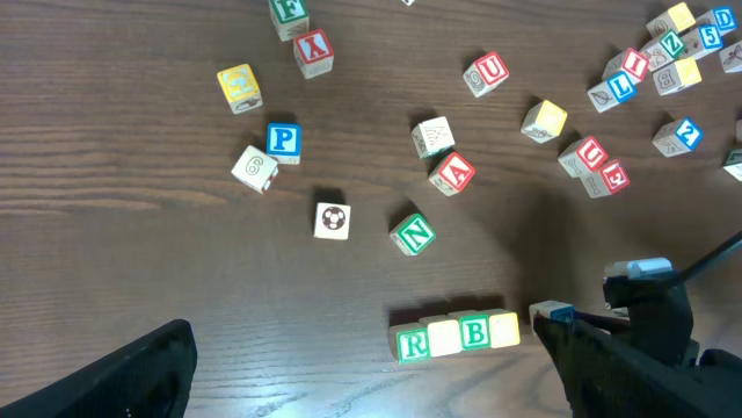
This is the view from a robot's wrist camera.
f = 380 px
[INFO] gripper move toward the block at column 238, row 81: left by 5 inches, up by 1 inch, forward by 11 inches
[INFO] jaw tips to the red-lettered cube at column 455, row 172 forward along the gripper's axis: 11 inches
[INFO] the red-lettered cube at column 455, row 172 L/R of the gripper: right
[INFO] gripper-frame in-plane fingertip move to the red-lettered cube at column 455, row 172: right by 3 inches, down by 2 inches
